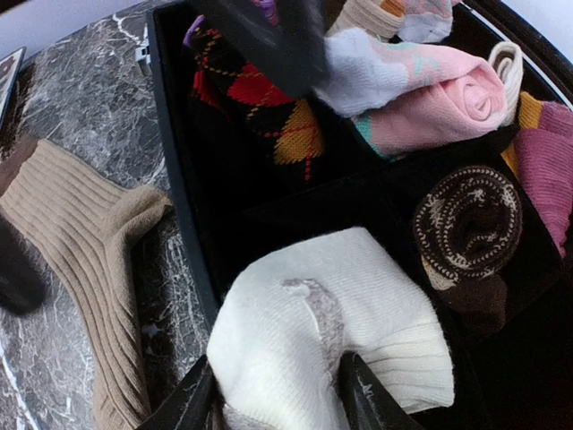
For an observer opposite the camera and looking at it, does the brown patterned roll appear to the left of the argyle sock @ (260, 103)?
yes
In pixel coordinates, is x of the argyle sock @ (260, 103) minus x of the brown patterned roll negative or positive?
negative
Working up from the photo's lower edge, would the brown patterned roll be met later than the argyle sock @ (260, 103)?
no
